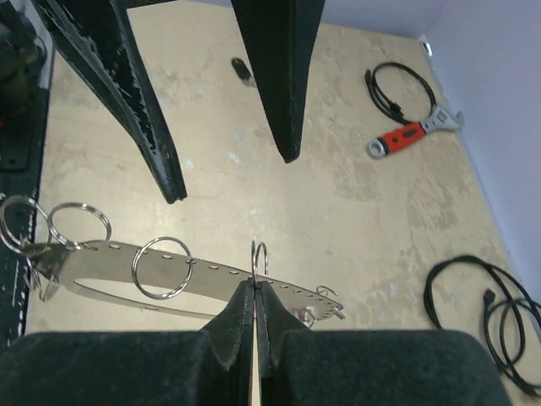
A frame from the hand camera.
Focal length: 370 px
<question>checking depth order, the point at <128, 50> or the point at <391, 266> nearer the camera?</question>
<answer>The point at <128, 50></answer>
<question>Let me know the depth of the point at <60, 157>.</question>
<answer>Roughly 461 mm</answer>
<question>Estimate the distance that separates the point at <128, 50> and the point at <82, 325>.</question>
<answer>Roughly 375 mm</answer>
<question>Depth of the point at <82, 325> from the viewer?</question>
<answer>Roughly 389 mm</answer>
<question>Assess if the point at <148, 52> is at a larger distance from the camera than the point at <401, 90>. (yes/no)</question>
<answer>No</answer>
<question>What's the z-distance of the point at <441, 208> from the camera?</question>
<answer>Roughly 629 mm</answer>
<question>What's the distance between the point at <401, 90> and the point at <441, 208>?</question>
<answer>Roughly 253 mm</answer>
